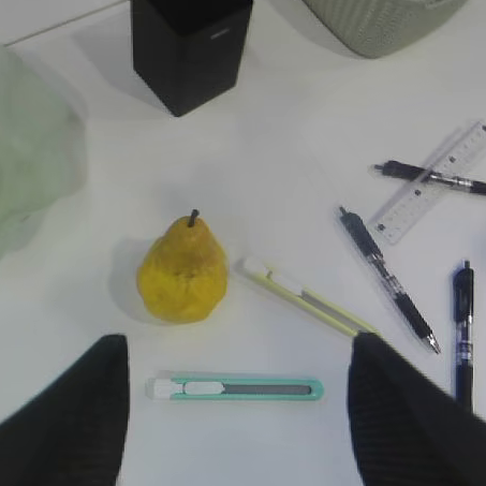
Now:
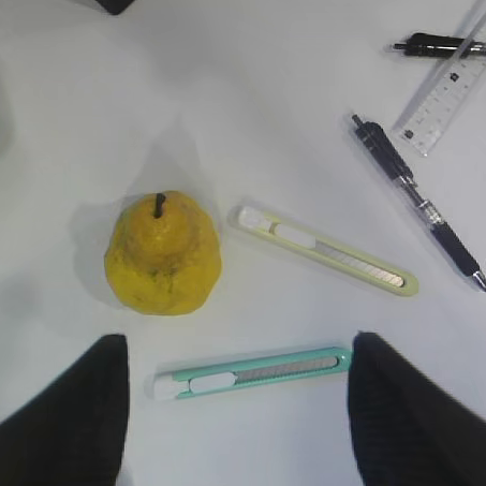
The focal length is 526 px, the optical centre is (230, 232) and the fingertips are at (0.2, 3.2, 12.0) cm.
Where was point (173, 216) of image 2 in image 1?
[201, 229]
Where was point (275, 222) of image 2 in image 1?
[271, 270]
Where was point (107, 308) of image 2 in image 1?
[127, 317]
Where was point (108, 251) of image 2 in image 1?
[142, 263]
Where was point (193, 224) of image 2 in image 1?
[212, 245]
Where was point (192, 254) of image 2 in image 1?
[208, 267]
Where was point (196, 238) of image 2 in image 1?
[213, 257]
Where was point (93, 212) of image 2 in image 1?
[132, 245]
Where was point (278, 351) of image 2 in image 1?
[262, 375]
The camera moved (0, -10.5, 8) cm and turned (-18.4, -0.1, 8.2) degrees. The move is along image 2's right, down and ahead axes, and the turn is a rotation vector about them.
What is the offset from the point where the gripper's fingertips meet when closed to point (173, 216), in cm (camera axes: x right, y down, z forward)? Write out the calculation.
Same point in image 1: (201, 229)
Lens distortion: small
Corrected for the turn = (201, 229) rotated by (18.4, 0.1, -8.2) degrees = (188, 59)
Parallax in y = 59 − 216 = -157 px
Pixels from centre = 59 − 232 = -173 px
Depth = (focal length × move down − pixels from centre × move ahead) ÷ parallax = (526 × (-10.5) − (-173) × 8) ÷ (-157) = (-5523 − (-1384)) ÷ (-157) = -4139 ÷ (-157) = 26.4 cm
Right of the camera = (x − centre x) × depth ÷ focal length = (173 − 230) × 26.4 ÷ 526 = -2.9 cm
Down from the camera = (y − centre y) × depth ÷ focal length = (216 − 232) × 26.4 ÷ 526 = -0.8 cm
Offset = (right, down, depth) − fingertips = (-2.9, -0.8, 26.4) − (0.2, 3.2, 12.0) = (-3.1, -4.0, 14.4) cm
Between the fingers? no
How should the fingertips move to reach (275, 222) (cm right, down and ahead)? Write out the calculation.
Same point in image 1: (271, 270)
Lens distortion: small
Corrected for the turn = (271, 270) rotated by (18.4, 0.1, -8.2) degrees = (266, 92)
Parallax in y = 92 − 222 = -130 px
Pixels from centre = 92 − 232 = -140 px
Depth = (focal length × move down − pixels from centre × move ahead) ÷ parallax = (526 × (-10.5) − (-140) × 8) ÷ (-130) = (-5523 − (-1120)) ÷ (-130) = -4403 ÷ (-130) = 33.9 cm
Right of the camera = (x − centre x) × depth ÷ focal length = (275 − 230) × 33.9 ÷ 526 = 2.9 cm
Down from the camera = (y − centre y) × depth ÷ focal length = (222 − 232) × 33.9 ÷ 526 = -0.6 cm
Offset = (right, down, depth) − fingertips = (2.9, -0.6, 33.9) − (0.2, 3.2, 12.0) = (2.7, -3.8, 21.9) cm
Between the fingers? no
